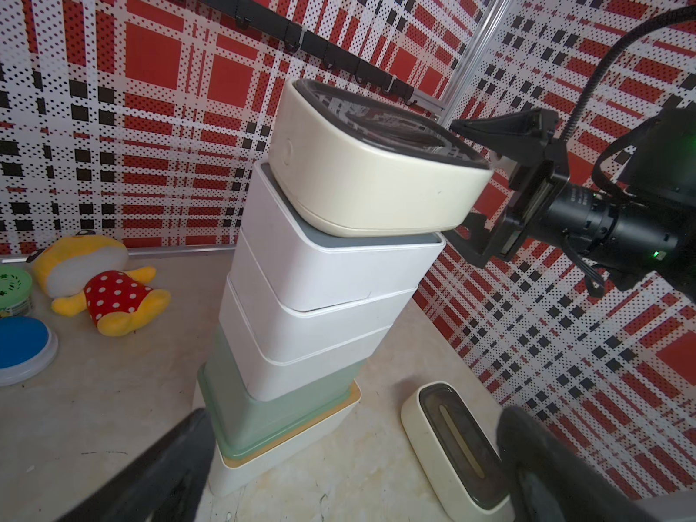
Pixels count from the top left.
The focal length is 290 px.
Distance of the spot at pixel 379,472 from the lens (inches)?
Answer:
About 19.0 in.
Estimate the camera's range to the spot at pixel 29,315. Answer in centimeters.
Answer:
It's 44.1 cm away.
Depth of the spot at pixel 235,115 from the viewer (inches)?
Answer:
About 22.5 in from the camera.
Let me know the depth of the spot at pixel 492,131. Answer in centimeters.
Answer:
The depth is 24.3 cm.
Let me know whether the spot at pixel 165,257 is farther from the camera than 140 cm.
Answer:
no
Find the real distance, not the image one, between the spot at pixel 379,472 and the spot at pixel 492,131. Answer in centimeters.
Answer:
~49.5 cm
